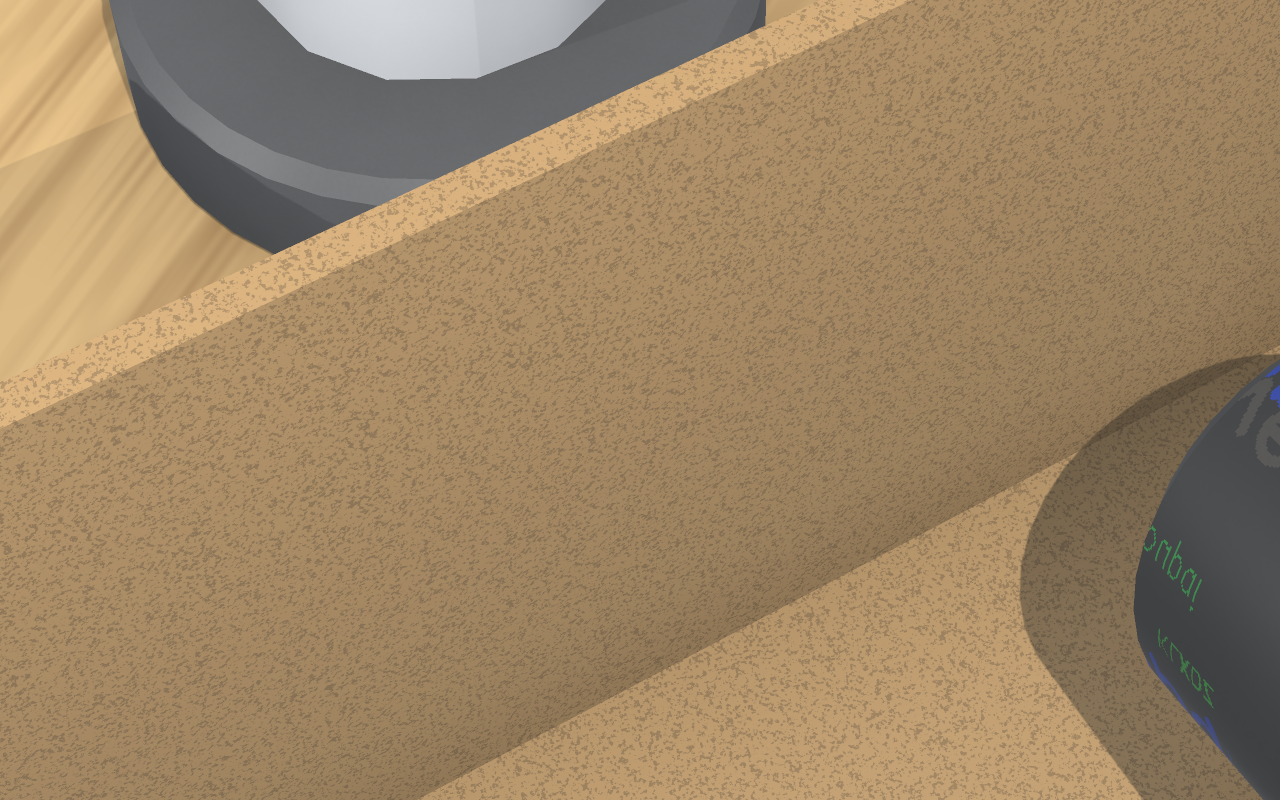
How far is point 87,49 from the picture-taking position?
26.81 inches

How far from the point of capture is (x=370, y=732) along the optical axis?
546mm

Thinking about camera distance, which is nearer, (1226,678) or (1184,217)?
(1226,678)

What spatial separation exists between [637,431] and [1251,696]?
0.118 m

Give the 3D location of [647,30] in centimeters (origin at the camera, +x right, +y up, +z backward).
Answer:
(0.2, 7.6, -63.6)

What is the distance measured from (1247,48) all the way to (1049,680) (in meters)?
0.130

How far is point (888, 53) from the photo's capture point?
0.471 m

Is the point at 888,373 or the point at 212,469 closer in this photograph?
the point at 212,469

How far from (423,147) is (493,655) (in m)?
0.121

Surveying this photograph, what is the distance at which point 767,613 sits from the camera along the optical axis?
0.596 m

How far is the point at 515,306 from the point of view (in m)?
0.468

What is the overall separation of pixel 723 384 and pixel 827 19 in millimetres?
81

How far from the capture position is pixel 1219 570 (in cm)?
45.3

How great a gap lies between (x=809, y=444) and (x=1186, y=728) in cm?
9.5

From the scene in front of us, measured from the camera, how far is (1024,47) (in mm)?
490

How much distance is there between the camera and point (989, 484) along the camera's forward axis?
0.606m

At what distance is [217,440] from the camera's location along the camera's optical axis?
45.3 cm

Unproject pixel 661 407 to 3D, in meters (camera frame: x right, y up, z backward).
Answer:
(0.004, -0.001, -0.515)

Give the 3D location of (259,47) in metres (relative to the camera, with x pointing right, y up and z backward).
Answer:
(-0.078, 0.072, -0.635)

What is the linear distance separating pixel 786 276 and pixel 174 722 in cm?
12.4
